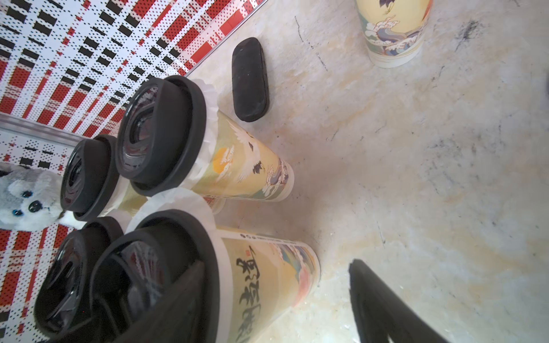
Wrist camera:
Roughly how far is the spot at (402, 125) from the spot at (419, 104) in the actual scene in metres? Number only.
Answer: 0.026
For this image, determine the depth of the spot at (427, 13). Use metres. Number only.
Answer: 0.193
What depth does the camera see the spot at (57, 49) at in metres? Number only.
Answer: 0.449
